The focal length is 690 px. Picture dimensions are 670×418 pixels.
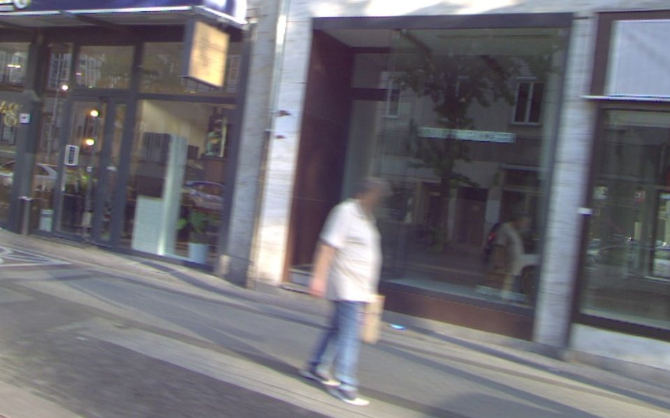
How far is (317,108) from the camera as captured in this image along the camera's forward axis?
9.32 meters

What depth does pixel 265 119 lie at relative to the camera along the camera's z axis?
9.37 m

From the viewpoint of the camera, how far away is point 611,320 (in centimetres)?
753

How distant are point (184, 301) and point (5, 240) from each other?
482cm

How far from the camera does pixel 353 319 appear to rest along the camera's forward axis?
5.25 m

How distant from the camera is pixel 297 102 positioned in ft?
29.3

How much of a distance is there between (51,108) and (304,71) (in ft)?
18.3

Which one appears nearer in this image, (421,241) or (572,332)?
(572,332)

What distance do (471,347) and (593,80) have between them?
2958mm

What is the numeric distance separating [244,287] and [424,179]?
16.4 ft

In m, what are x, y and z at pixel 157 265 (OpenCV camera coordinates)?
(-2.67, 0.82, 10.12)

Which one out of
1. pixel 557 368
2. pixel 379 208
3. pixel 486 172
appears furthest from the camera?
pixel 486 172

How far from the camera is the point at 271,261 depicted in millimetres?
9005

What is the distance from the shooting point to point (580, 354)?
732 cm

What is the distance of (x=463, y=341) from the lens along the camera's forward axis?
776cm

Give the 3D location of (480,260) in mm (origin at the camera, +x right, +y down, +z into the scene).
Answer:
(1956, 669, 9609)

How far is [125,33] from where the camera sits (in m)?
10.6

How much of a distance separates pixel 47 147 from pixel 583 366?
30.7ft

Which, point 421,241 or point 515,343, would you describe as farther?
point 421,241

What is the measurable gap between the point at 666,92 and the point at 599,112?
2.02ft

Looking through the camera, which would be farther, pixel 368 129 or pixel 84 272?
pixel 368 129

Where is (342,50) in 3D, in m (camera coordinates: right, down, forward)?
(0.09, -2.17, 9.80)

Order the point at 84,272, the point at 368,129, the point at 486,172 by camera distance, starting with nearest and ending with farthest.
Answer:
the point at 84,272 < the point at 368,129 < the point at 486,172
